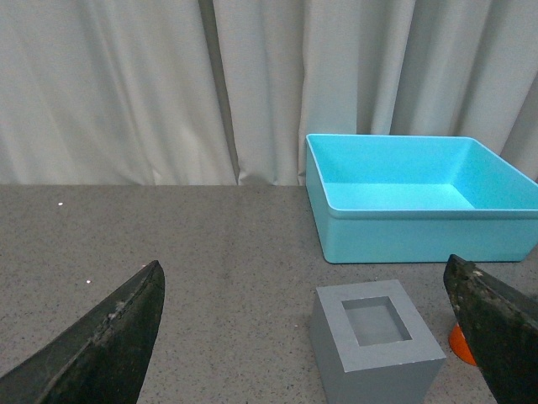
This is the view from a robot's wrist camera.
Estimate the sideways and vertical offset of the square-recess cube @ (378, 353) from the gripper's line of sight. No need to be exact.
Right by 8 centimetres, then down by 18 centimetres
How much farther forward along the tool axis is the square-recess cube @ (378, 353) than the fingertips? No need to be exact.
Approx. 10 centimetres
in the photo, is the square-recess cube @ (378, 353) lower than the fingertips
Yes
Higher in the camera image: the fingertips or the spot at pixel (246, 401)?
The fingertips
